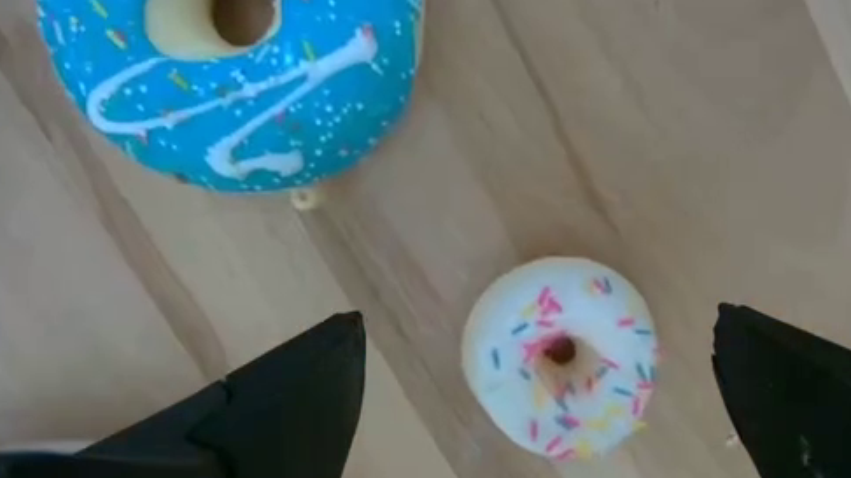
- Suppose the tiny donut seen at (557, 337) is dragged straight away from the blue donut seen at (261, 119). Which way does it move in the camera's view, right or left?
= right
- The tiny donut seen at (557, 337) would vanish from the frame earliest under a pan in which direction, right or left?
= left
